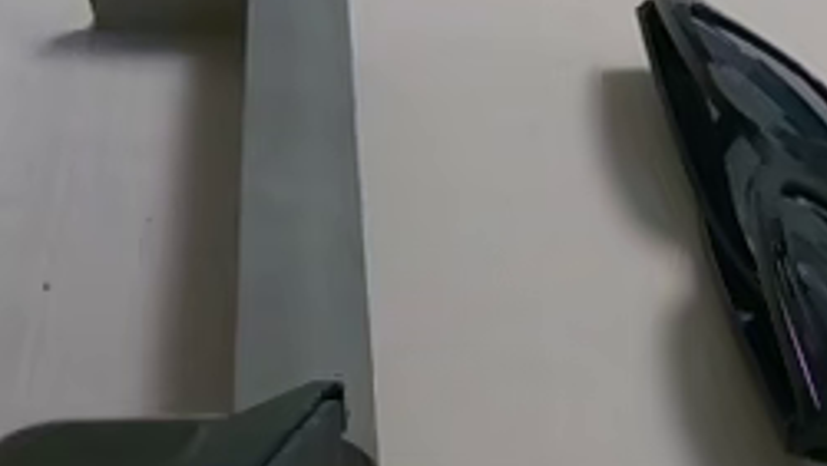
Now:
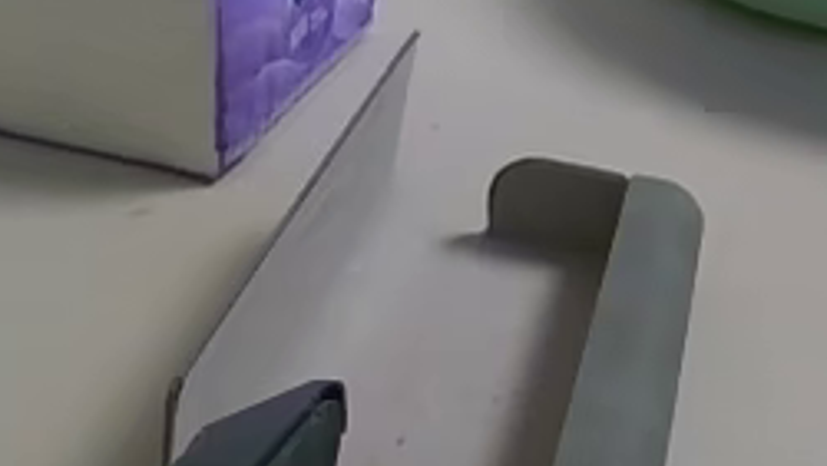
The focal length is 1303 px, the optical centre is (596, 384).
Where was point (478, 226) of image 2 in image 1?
[81, 21]
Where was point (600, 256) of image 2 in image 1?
[236, 33]
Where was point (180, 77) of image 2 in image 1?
out of view
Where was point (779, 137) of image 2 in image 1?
out of view
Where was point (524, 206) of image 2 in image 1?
out of view
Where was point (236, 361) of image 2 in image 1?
out of view
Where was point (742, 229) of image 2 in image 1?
out of view
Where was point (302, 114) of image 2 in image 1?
out of view
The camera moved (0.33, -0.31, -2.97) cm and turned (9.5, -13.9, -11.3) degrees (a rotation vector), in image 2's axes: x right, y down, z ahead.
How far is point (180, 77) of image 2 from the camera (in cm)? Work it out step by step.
Same point in image 1: out of view, so can't triangulate
Depth ≈ 35.3 cm
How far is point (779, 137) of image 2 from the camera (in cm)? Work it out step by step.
Same point in image 1: out of view, so can't triangulate
Depth ≈ 44.6 cm
